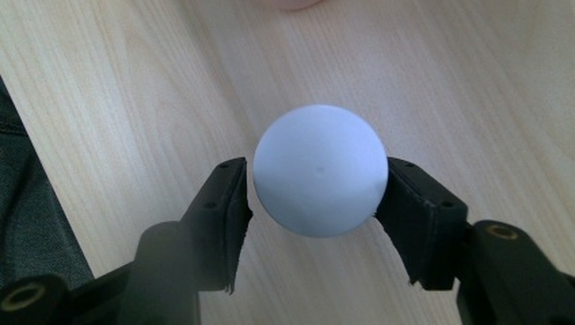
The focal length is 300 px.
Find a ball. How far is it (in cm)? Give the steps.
Position in the image: (320, 159)
Endpoints: (320, 106), (320, 236)
Apparent span = 236 − 106 = 130 px
True span ≈ 3.6 cm
Distance = focal length × true span ÷ apparent span = 300 × 3.6 ÷ 130 = 8.3 cm
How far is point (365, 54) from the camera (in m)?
0.139
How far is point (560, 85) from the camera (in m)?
0.134
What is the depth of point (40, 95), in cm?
14.9
